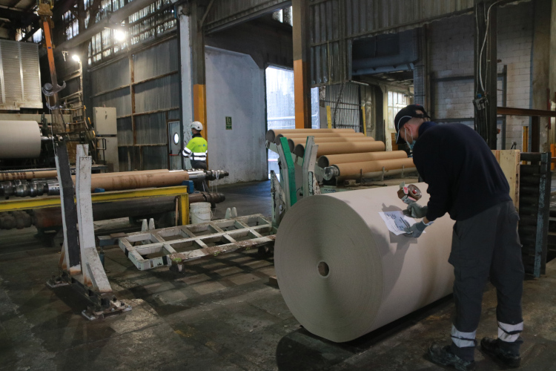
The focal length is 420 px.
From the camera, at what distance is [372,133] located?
18172 millimetres

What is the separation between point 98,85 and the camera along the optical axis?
1806cm

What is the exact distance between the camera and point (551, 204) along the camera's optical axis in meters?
5.43

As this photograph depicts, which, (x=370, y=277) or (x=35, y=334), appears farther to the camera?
(x=35, y=334)

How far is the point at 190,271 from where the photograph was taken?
4.57 meters

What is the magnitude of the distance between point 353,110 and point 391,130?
110 inches

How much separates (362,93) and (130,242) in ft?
46.9

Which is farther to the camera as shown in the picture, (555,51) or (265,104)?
(265,104)

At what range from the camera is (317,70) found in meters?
9.75

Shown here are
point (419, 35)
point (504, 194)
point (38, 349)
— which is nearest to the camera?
point (504, 194)

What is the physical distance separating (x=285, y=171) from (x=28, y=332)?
9.17 ft

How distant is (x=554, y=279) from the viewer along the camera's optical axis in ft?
13.0

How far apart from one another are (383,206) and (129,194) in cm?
394

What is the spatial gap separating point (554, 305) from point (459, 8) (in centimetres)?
596

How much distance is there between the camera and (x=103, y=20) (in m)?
14.0

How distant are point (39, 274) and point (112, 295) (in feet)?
5.35

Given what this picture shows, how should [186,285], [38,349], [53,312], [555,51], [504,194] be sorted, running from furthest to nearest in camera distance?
[555,51], [186,285], [53,312], [38,349], [504,194]

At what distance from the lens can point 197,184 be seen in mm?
7559

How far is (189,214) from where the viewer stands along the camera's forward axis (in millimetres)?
6176

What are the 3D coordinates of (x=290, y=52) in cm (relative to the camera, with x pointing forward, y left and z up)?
(1547, -45, 488)

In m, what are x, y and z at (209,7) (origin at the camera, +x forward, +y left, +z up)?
(11.98, 1.95, 5.06)

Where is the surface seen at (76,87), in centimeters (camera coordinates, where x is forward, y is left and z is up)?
(1945, 928, 453)

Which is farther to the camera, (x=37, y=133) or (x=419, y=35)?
(x=419, y=35)
